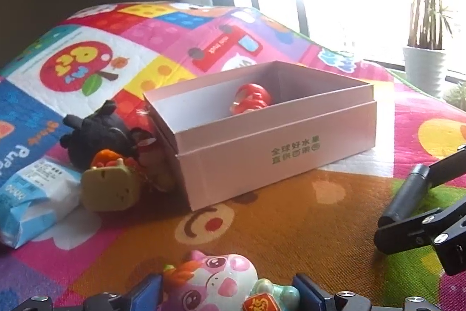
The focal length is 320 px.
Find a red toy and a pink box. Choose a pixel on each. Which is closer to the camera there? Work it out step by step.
Red toy: pixel (251, 97), depth: about 35.0 cm
Pink box: pixel (320, 120), depth: about 26.0 cm
Comparison: 26.0 < 35.0
Answer: pink box
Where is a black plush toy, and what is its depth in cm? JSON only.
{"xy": [103, 129], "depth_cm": 30.3}
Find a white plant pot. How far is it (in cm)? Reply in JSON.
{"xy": [424, 66], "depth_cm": 143.6}
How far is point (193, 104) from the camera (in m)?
0.409
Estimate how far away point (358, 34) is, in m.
2.331
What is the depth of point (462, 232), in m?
0.112
